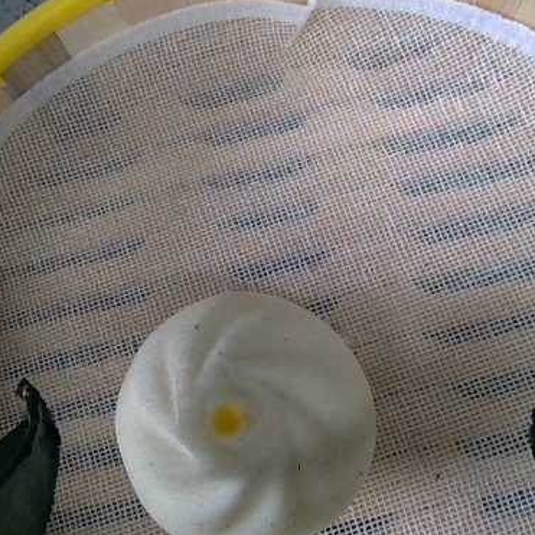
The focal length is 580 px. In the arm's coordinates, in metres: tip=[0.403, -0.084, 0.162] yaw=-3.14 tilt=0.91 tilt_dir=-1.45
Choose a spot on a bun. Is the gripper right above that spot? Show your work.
Bun: at (247, 443)
Spot straight below the gripper: (290, 435)
Error right in the image ≈ -0.008 m
Error up in the image ≈ -0.002 m
Image right, in the arm's axes = (cos(yaw), sin(yaw)) = (cos(-3.14), sin(-3.14)) = (-1.000, -0.002)
Image up, in the arm's axes = (-sin(yaw), cos(yaw)) = (0.002, -1.000)
Move = error right * image right + error up * image up = -0.008 * (-1.000, -0.002) + (-0.002) * (0.002, -1.000) = (0.008, 0.002) m
Goal = tip + move = (0.403, -0.084) + (0.008, 0.002) = (0.411, -0.082) m
Length of the move = sqrt(0.008^2 + 0.002^2) = 0.008 m
Lined up (within 0.02 m)? 0.008 < 0.02, so yes
